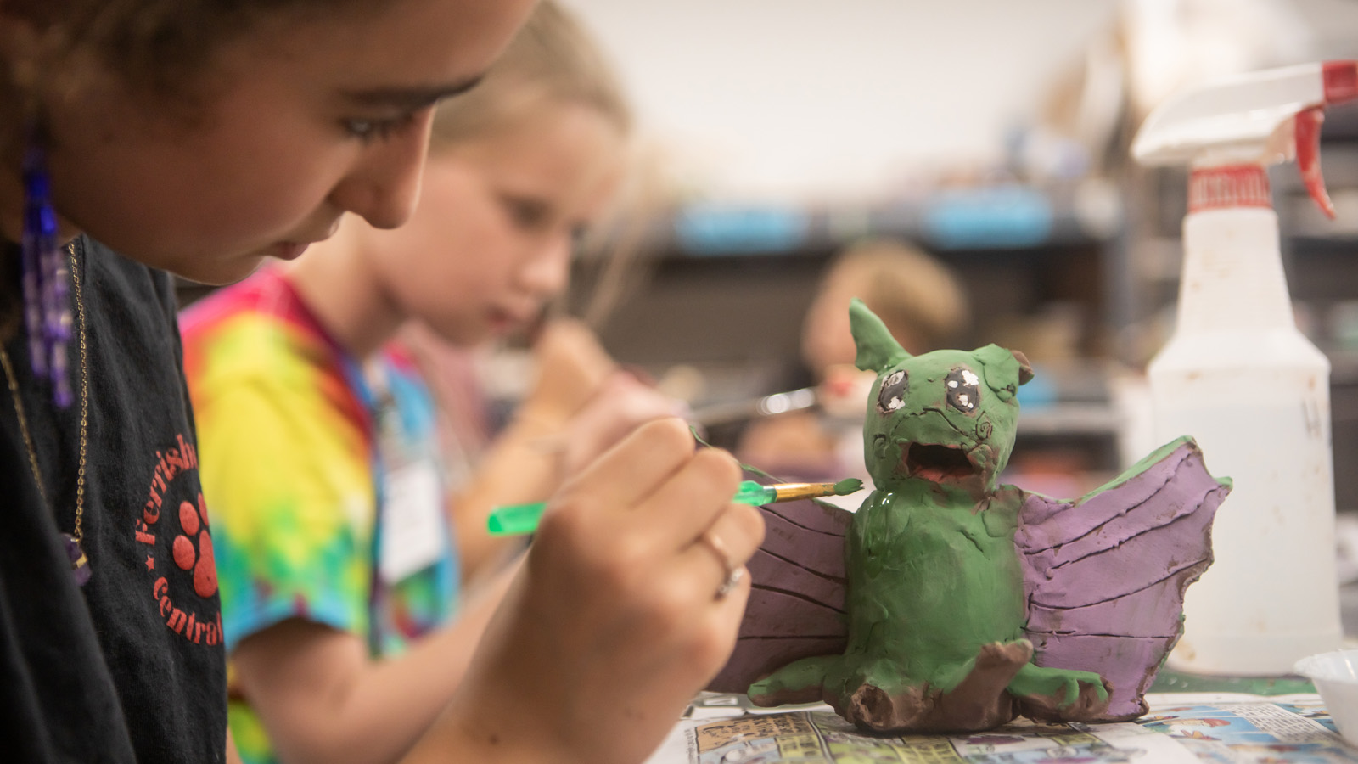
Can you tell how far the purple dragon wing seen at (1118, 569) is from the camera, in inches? About 16.6 inches from the camera.
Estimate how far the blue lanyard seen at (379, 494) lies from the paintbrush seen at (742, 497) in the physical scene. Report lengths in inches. About 16.5 inches.
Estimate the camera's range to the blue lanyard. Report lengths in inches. That's 30.5 inches.
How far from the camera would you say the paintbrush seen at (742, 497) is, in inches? Estimated at 16.5 inches.
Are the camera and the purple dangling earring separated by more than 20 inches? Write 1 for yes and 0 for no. 0
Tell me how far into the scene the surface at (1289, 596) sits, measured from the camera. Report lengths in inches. That's 18.3 inches.
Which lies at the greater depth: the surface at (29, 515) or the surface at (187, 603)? The surface at (187, 603) sits farther back.
